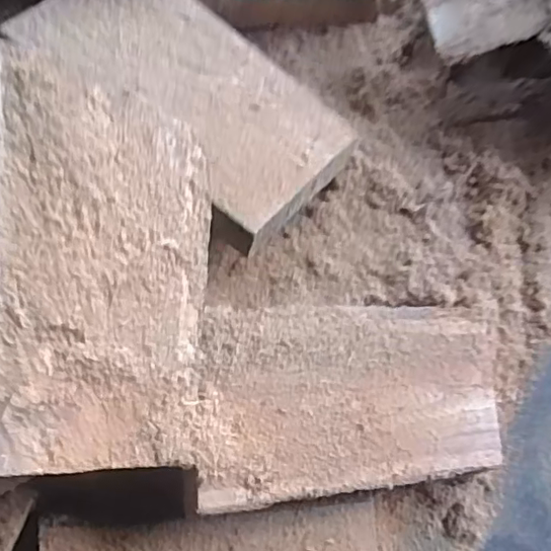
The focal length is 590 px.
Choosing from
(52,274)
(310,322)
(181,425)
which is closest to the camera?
(52,274)

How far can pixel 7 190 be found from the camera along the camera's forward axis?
71.1cm

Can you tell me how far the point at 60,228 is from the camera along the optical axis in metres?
0.731

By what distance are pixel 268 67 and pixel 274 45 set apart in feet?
0.346

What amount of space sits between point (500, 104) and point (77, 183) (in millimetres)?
800

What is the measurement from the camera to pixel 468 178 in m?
1.135

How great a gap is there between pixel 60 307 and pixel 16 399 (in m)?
0.119

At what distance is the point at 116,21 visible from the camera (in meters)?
1.080

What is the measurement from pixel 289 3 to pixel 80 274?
69.5cm

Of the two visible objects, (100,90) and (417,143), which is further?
(417,143)

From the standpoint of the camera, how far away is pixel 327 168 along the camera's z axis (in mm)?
1068

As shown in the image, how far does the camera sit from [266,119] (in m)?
1.049

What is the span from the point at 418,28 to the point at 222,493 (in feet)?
3.007

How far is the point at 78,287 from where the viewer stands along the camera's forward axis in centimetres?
73.4

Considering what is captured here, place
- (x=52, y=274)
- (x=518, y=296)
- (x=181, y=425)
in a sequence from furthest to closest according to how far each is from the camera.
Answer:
(x=518, y=296), (x=181, y=425), (x=52, y=274)

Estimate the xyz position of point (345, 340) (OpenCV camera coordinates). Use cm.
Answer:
(10.9, 10.6, 91.7)

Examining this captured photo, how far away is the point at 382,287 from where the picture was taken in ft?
3.534

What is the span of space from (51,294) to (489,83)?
0.889 meters

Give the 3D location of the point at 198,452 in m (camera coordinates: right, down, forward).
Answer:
(-0.108, 0.247, 0.798)

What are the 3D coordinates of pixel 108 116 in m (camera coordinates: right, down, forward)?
(-0.204, -0.186, 0.792)

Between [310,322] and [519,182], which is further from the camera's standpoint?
[519,182]

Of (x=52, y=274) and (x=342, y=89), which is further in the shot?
(x=342, y=89)

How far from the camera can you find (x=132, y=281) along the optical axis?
30.62 inches
